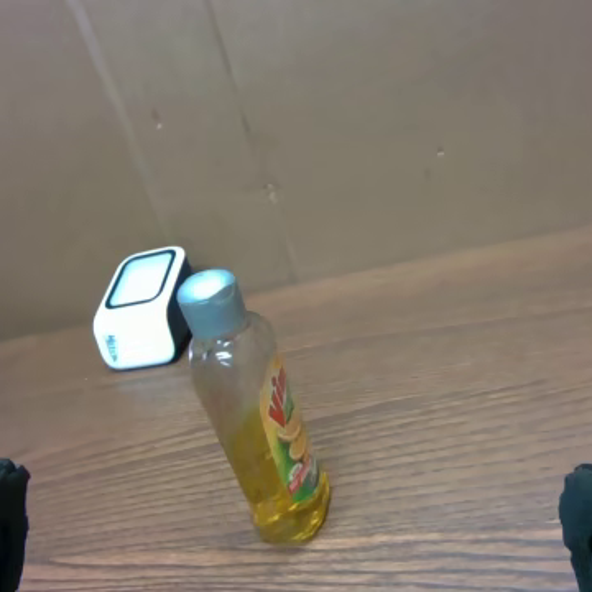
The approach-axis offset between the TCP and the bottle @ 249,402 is 15.7 cm.
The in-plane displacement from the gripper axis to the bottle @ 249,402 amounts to 3.1 cm left and 9.5 cm down.
